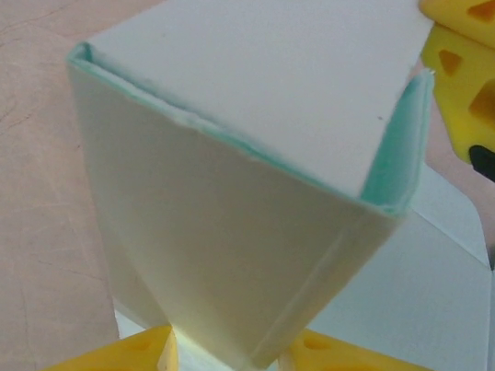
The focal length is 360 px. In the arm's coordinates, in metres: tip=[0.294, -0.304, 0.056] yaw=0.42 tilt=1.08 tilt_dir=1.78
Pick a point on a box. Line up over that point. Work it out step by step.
Box: at (236, 216)
Where the gripper would land: (225, 346)
Offset right in the image ≈ -0.019 m, ignoring height (the point only appears right of the landing spot because of the viewpoint)
Offset up in the image ≈ 0.005 m
Image right, in the arm's axes = (cos(yaw), sin(yaw)) = (cos(0.42), sin(0.42)) = (0.913, 0.408)
Image up, in the arm's axes = (-sin(yaw), cos(yaw)) = (-0.408, 0.913)
Move = offset right × image right + offset up × image up = -0.019 × (0.913, 0.408) + 0.005 × (-0.408, 0.913) = (-0.019, -0.003) m
New position = tip + move = (0.294, -0.304) + (-0.019, -0.003) = (0.275, -0.307) m
Length of the move = √((-0.019)² + (-0.003)²) = 0.019 m
Already lined up (within 0.02 m)? 0.019 < 0.02, so yes
